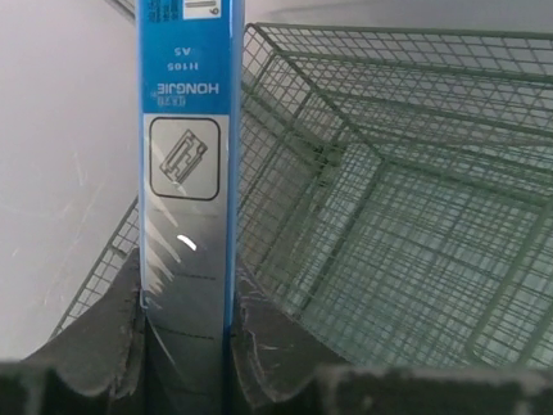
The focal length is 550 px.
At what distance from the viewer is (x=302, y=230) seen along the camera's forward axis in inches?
26.05

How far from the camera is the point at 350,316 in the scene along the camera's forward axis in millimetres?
577

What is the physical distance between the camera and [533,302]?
0.484m

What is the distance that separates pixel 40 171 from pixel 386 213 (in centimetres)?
35.7

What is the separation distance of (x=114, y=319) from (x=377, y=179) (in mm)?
560

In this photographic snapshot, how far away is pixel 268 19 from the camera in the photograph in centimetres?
51.8

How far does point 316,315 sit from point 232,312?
517 mm

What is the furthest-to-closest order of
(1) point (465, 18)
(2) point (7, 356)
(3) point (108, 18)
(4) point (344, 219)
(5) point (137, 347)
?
(4) point (344, 219) > (3) point (108, 18) > (2) point (7, 356) > (1) point (465, 18) > (5) point (137, 347)

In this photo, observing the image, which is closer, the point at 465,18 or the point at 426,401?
the point at 426,401

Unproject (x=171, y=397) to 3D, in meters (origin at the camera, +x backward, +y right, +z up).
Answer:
(-0.097, -0.019, -0.034)

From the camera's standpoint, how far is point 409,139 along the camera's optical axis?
582mm

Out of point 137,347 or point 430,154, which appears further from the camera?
point 430,154

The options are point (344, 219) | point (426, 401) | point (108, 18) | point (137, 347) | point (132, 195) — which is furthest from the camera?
point (344, 219)

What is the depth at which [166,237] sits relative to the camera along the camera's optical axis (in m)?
0.095

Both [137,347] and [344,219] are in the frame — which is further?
[344,219]

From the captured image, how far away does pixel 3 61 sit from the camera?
45.1cm

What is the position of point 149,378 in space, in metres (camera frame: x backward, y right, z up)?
(-0.072, -0.017, -0.023)

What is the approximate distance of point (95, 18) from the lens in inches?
20.08

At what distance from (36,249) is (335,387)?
0.513 meters

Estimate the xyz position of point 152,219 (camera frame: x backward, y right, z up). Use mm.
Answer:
(-95, -22, -2)

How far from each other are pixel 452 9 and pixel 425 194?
8.47 inches

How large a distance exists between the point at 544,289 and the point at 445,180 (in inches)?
5.80

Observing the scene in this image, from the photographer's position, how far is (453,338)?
50.7cm
